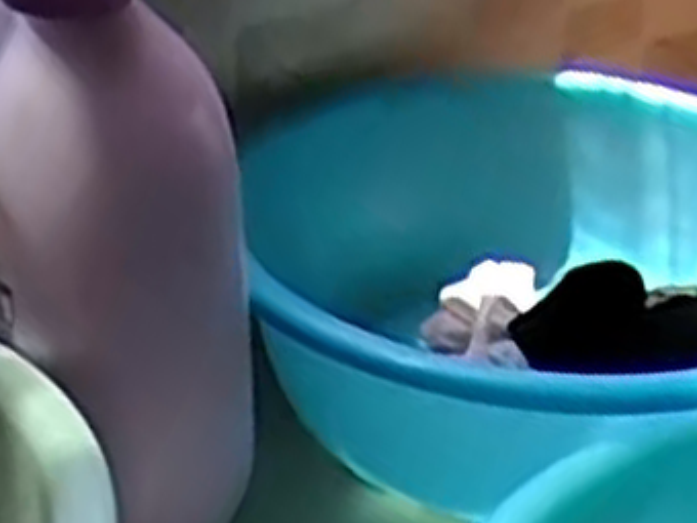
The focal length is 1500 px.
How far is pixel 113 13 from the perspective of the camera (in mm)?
645

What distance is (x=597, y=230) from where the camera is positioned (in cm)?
99.1

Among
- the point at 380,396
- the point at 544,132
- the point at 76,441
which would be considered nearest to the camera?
the point at 76,441

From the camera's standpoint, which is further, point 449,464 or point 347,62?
point 347,62

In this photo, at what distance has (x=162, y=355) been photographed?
696 millimetres

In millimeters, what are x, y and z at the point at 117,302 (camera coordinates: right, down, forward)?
(-101, 18, 673)

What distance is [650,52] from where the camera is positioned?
120.7 centimetres

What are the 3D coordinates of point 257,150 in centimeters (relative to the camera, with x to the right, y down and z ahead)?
(-5.4, -6.6, 89.9)

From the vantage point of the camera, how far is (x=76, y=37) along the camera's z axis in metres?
0.637

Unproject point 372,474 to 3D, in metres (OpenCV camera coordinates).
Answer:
(0.013, 0.112, 0.793)

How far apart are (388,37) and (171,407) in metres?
0.328

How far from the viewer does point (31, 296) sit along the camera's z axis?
0.654 meters

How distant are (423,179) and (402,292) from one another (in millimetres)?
85

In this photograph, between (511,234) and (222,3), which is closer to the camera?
(222,3)

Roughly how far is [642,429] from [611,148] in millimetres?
340

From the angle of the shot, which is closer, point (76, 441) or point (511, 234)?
point (76, 441)

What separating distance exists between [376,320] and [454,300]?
0.158 ft

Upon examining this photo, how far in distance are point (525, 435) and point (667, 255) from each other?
0.315 m

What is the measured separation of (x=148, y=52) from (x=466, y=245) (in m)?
0.342

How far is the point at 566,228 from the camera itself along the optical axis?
3.196 feet

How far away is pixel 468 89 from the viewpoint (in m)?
0.962

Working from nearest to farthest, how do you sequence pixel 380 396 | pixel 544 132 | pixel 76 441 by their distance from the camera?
pixel 76 441, pixel 380 396, pixel 544 132

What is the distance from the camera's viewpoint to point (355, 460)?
0.793m
